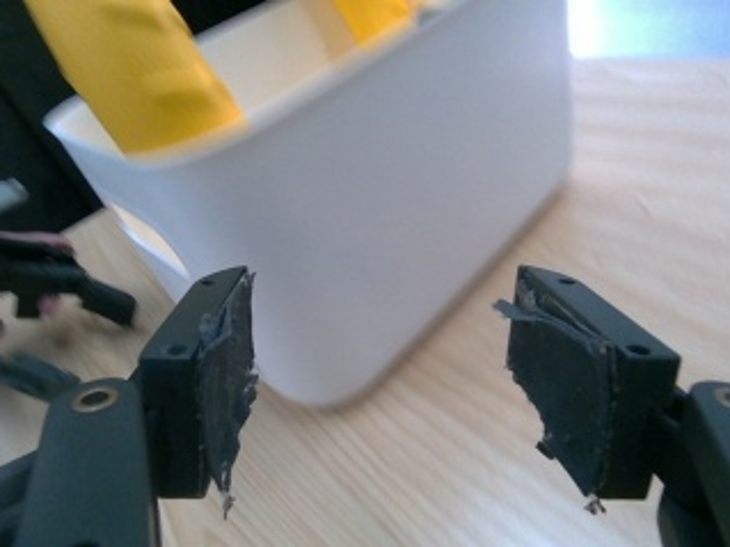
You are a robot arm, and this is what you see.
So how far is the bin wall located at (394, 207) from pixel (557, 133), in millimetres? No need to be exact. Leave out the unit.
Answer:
136
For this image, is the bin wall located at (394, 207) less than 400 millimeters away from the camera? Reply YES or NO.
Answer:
YES
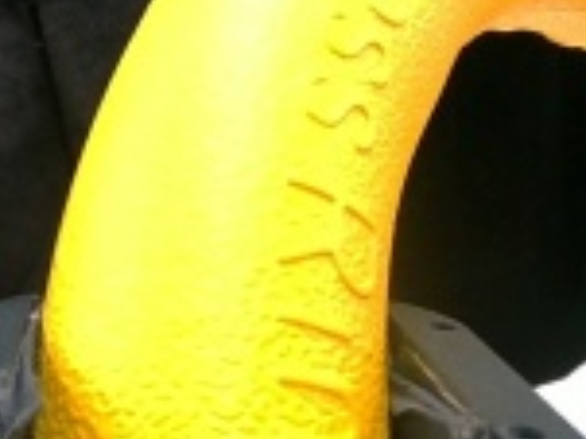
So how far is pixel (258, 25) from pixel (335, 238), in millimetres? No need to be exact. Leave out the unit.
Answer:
23
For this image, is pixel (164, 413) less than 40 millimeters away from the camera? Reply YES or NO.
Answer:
NO
